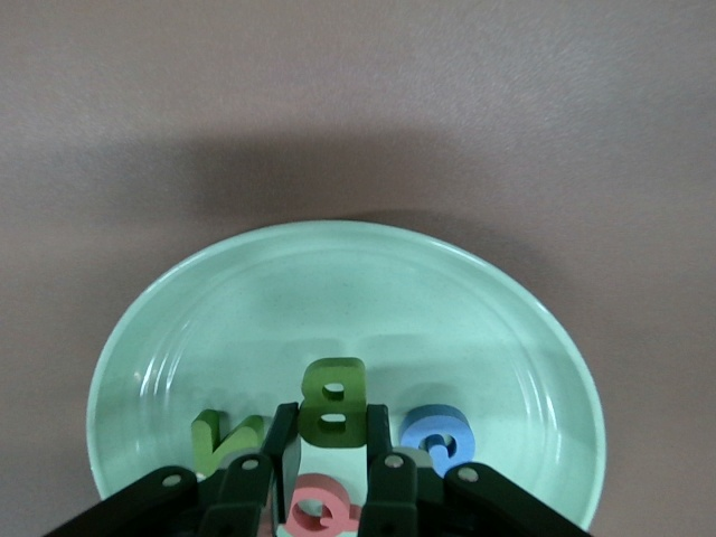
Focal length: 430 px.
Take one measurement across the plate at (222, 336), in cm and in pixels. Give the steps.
Real size ≈ 17.3 cm
Edge pixels: (103, 350), (593, 382)
Apparent size = √((593 − 103)² + (382 − 350)²) = 491 px
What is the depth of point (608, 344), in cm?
17.2
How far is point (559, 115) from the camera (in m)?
0.15
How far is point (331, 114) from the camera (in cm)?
15.4
